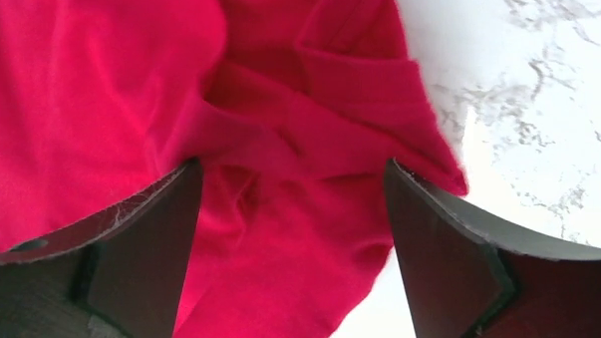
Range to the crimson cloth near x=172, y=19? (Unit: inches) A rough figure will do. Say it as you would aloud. seven inches
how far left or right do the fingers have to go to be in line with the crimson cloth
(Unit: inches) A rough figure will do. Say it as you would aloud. left: two inches
